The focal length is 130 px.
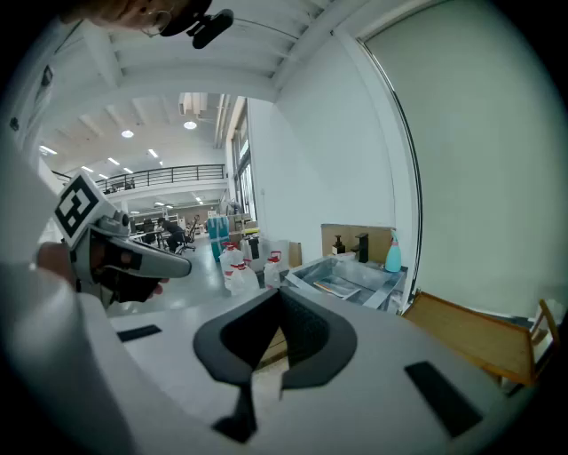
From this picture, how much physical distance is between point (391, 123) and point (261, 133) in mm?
2141

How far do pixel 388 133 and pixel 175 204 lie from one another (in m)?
7.629

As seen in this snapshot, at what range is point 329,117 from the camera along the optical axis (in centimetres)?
86.9

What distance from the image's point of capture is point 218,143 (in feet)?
19.635

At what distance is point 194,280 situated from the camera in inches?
78.35

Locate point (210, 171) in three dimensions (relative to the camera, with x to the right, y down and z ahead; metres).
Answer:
(-3.826, -2.719, 6.244)

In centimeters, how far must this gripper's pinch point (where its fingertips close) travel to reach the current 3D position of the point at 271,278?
125.5

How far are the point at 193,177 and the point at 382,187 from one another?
761.3cm

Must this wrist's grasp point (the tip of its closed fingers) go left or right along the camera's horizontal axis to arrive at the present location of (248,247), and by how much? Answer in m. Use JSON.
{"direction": "left", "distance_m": 0.438}

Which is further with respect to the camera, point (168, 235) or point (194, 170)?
point (194, 170)

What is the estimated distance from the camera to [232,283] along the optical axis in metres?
1.137

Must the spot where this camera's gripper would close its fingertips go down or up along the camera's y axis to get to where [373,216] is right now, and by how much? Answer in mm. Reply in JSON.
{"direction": "up", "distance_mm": 101}

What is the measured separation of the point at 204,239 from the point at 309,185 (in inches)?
202.59

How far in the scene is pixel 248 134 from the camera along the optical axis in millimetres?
2626

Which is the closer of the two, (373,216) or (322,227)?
(373,216)

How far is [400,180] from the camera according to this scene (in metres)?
0.552

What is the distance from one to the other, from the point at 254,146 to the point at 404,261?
288.7 cm

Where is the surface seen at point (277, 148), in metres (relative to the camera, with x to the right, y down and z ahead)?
(-0.093, -1.020, 1.682)

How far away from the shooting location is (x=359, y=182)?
2.589 feet

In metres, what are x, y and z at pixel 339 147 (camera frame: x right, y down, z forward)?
(0.405, -0.558, 0.868)

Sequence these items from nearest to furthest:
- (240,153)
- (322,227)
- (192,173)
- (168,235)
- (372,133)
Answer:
(372,133) < (322,227) < (168,235) < (240,153) < (192,173)

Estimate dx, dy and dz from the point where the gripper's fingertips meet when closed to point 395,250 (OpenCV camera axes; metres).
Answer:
(0.547, 0.073, 0.432)

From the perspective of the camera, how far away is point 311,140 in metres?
1.100

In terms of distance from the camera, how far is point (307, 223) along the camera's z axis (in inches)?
52.91

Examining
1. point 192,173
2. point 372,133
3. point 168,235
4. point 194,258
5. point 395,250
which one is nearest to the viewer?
point 395,250

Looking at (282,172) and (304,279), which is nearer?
(304,279)

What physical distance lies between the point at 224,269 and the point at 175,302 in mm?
961
